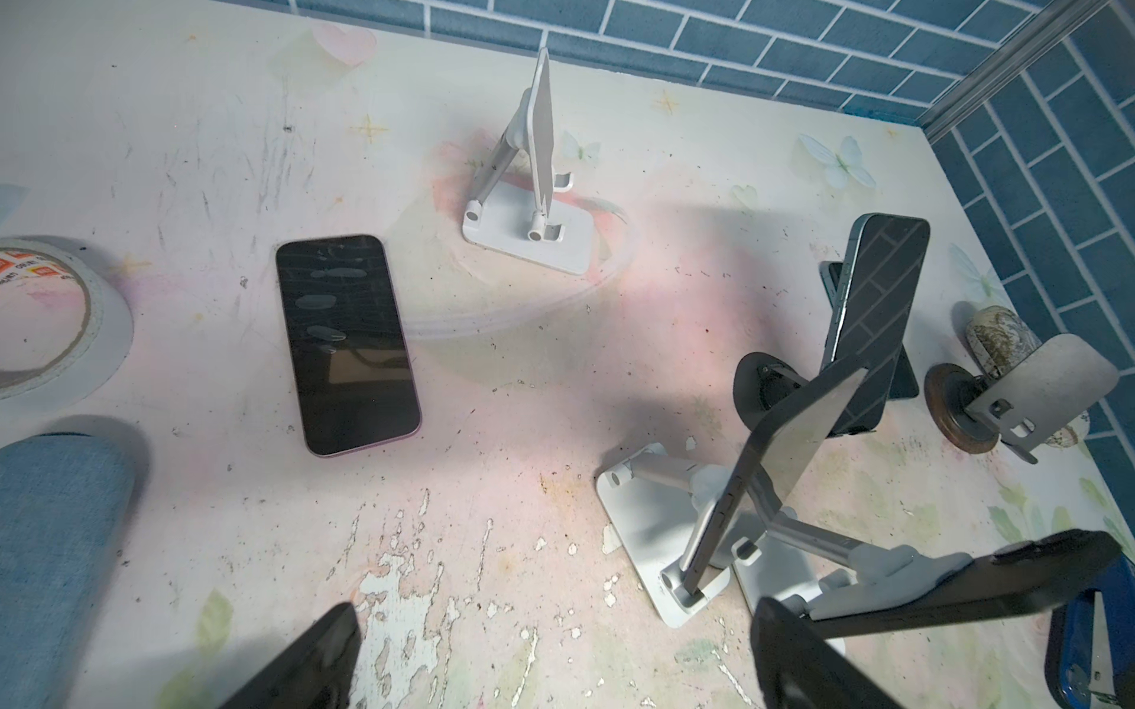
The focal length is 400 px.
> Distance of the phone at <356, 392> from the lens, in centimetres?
26.8 centimetres.
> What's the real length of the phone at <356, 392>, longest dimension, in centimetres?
14.7 centimetres.
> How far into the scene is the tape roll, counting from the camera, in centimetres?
22.6 centimetres.
